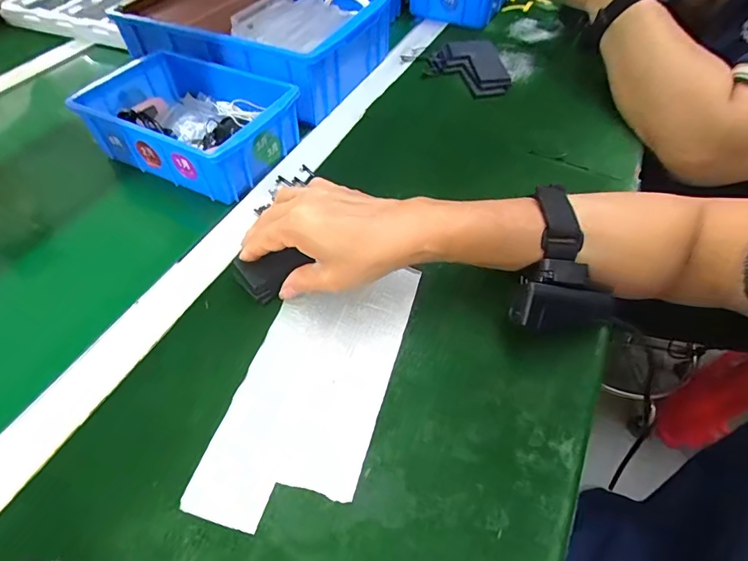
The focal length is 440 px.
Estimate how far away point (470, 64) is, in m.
0.57
